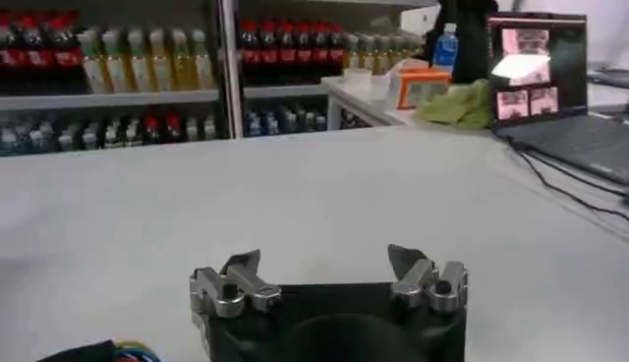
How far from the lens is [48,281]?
0.286 metres

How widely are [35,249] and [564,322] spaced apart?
0.494 m

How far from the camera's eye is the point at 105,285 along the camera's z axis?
11.22 inches

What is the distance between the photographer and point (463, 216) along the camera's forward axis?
0.405 m

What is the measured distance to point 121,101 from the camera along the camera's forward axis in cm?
116.2

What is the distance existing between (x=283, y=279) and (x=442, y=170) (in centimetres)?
34.4

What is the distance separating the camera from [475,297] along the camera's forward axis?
289mm

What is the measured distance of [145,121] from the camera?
128.9cm

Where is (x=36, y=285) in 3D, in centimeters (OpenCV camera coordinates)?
(-24.7, 8.6, 28.2)

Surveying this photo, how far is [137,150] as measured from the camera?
1.809 ft

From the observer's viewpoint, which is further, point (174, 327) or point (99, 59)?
point (99, 59)

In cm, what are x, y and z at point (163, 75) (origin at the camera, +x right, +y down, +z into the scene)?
(-56.9, -40.9, 118.7)

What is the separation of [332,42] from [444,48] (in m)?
0.544

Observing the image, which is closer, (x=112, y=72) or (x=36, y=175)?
(x=36, y=175)

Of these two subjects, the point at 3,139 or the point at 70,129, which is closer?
the point at 3,139

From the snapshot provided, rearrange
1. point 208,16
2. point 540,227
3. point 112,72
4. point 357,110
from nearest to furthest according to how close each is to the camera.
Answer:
1. point 540,227
2. point 357,110
3. point 112,72
4. point 208,16

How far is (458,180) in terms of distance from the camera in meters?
0.496

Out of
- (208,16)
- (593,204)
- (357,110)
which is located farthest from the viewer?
(208,16)

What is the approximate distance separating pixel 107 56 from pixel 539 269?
1.364m

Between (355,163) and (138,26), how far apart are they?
1.338 meters

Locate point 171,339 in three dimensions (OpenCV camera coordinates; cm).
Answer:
(-11.0, 11.4, 24.1)

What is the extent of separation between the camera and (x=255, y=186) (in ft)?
1.495

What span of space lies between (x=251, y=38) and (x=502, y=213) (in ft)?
3.731
